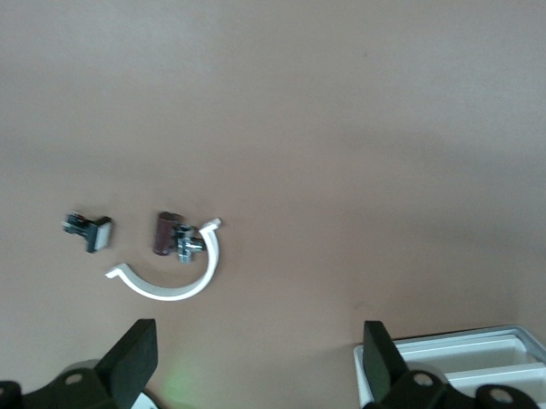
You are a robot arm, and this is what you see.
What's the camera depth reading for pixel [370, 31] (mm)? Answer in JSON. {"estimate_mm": 441}
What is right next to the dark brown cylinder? A shiny metal fitting and a curved white piece
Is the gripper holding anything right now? No, its black fingers are apart with nothing held between them.
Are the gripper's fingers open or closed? The gripper's fingers are wide open.
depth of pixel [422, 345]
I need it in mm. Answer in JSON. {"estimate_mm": 577}
